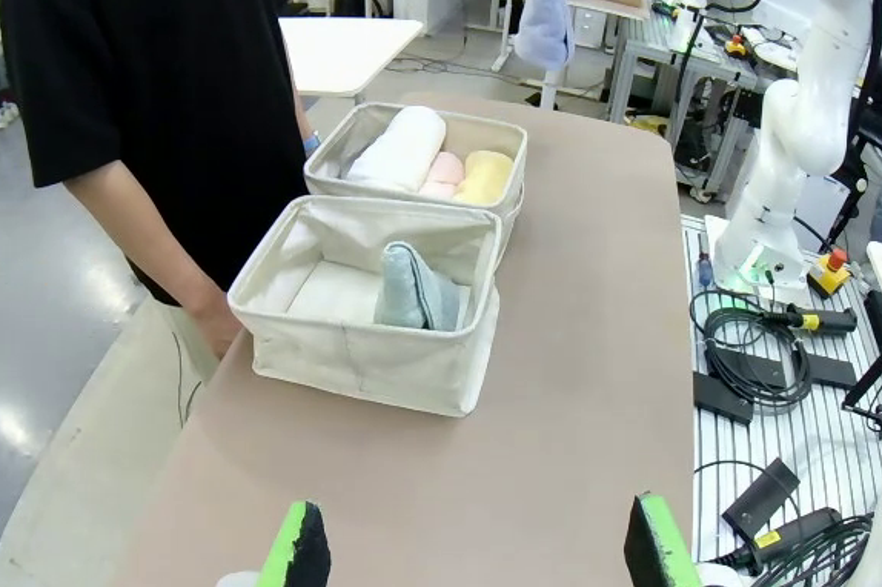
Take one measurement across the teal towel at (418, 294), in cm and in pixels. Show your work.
True size ~ 6.8 cm
Edge pixels: (415, 327), (423, 260)
Size in the image = sqrt((423 - 415)**2 + (327 - 260)**2) = 67 px
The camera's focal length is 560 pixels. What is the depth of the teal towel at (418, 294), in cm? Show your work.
Distance = focal length * true size / size in the image = 560 * 6.8 / 67 = 56.8 cm
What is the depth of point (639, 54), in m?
2.043
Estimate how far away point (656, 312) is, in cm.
76.1
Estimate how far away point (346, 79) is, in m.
1.211
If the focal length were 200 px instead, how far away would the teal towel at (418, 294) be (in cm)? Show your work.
Distance = focal length * true size / size in the image = 200 * 6.8 / 67 = 20.3 cm
